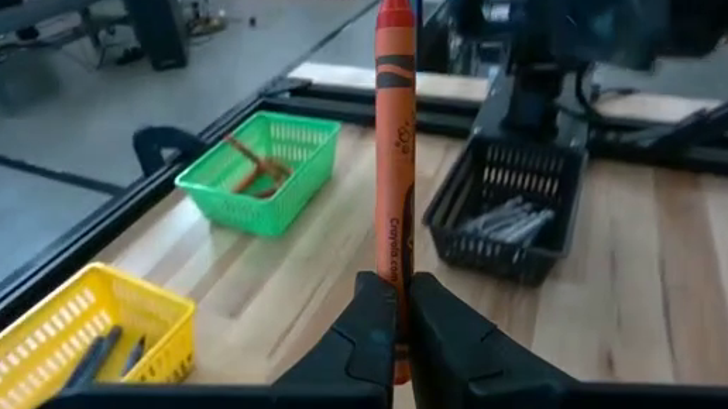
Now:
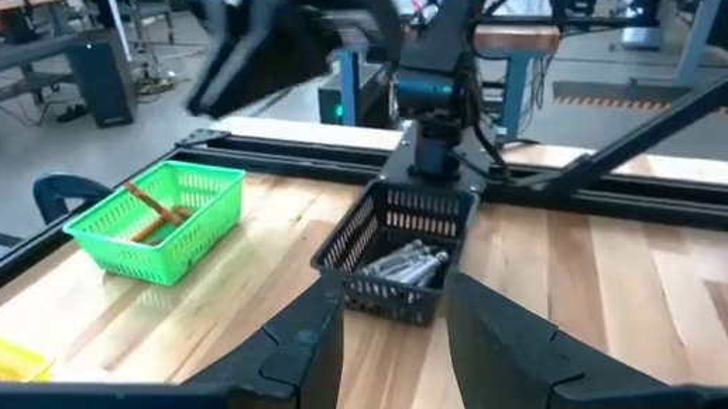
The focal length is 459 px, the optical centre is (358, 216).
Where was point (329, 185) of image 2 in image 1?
[416, 137]
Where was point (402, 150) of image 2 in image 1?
[492, 101]
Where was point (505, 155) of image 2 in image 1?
[602, 107]
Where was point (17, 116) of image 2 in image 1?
[79, 59]
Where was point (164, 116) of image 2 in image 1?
[216, 58]
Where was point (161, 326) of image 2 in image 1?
[275, 276]
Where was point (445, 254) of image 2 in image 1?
[550, 213]
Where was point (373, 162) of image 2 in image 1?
[461, 113]
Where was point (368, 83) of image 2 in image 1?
[430, 22]
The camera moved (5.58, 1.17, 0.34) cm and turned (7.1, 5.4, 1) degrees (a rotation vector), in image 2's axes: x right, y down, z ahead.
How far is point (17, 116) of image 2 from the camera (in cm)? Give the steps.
Match in image 1: (79, 59)
Lens distortion: small
With the camera's turn undone = (79, 59) rotated by (-7.1, -5.4, -1) degrees = (25, 118)
Shift in x = 25 - 17 = 8 px, too small to triangulate
Depth ~ 351.6 cm
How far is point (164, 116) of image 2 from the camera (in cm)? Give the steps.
Match in image 1: (216, 58)
Lens distortion: small
With the camera's turn undone = (216, 58) rotated by (-7.1, -5.4, -1) degrees = (171, 118)
Shift in x = 171 - 164 = 7 px, too small to triangulate
Depth ~ 342.6 cm
